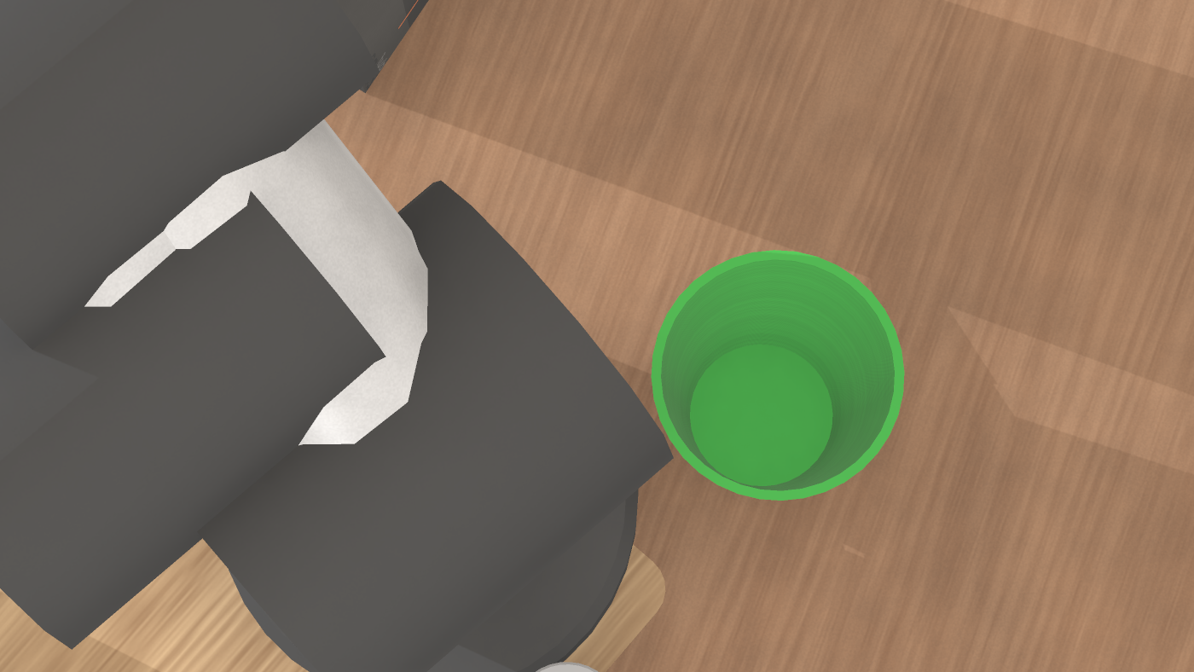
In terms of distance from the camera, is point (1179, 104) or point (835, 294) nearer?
point (835, 294)

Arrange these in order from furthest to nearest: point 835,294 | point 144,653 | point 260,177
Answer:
point 144,653 > point 835,294 > point 260,177

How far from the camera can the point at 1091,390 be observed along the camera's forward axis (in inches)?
39.85

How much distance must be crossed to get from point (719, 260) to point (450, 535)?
245 millimetres

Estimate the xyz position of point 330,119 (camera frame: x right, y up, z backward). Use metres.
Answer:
(-0.092, 0.075, -1.027)

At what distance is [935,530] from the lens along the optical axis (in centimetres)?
100.5

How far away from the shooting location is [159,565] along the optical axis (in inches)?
31.23

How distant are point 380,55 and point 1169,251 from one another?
27.9cm

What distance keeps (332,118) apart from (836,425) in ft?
0.668

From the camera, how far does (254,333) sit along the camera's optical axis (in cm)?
76.3

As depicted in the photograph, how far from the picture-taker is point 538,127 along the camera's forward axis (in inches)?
40.43

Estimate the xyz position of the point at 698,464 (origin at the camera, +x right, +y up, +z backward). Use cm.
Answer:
(3.1, -3.9, -90.8)

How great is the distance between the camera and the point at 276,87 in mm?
744

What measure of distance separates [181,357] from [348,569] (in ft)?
0.259

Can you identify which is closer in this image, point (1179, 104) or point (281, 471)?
point (281, 471)

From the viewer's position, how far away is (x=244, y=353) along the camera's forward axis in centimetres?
76.3

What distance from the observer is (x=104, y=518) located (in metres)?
0.764

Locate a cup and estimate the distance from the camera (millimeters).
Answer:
(778, 375), 1009 millimeters
